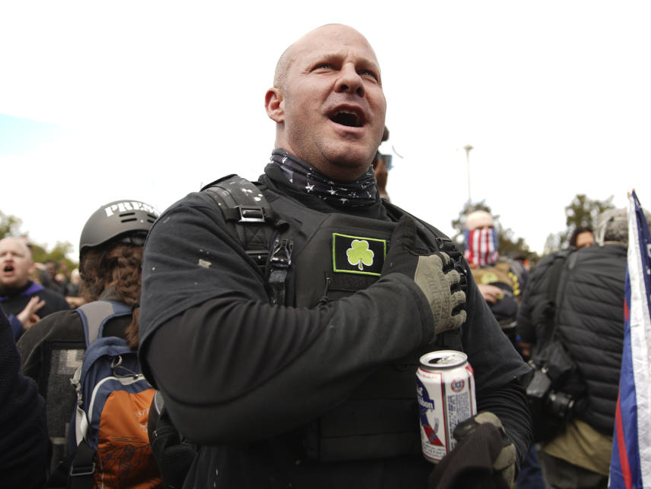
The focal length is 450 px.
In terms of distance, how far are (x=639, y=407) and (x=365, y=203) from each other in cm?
195

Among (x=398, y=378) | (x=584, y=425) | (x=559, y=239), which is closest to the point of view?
(x=398, y=378)

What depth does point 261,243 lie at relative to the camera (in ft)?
4.54

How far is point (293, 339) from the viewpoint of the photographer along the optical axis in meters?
1.09

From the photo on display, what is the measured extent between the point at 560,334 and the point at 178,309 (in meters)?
3.40

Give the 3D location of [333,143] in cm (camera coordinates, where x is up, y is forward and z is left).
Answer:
(37, 165, -3)

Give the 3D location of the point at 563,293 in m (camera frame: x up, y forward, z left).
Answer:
(-0.40, 3.64, -1.96)

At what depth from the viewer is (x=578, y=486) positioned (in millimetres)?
3473

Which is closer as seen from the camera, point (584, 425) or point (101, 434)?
point (101, 434)

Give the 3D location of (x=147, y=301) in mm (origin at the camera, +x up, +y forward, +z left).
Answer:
(-150, 1208, 469)

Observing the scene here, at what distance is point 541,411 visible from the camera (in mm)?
3495

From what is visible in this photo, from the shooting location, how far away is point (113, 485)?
2.04 meters

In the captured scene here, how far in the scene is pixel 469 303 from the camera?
1733 mm

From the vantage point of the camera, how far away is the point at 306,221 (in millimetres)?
1536

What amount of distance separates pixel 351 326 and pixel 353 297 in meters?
0.11

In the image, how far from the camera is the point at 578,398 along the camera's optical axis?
11.2 feet

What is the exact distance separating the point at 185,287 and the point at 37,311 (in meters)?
4.66

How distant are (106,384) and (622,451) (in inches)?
106

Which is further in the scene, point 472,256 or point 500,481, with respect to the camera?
point 472,256

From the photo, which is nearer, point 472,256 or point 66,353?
point 66,353

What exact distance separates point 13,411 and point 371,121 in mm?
1726

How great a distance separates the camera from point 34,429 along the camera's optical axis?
1795 millimetres

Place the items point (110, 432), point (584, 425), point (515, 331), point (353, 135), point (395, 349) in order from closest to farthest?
1. point (395, 349)
2. point (353, 135)
3. point (110, 432)
4. point (584, 425)
5. point (515, 331)
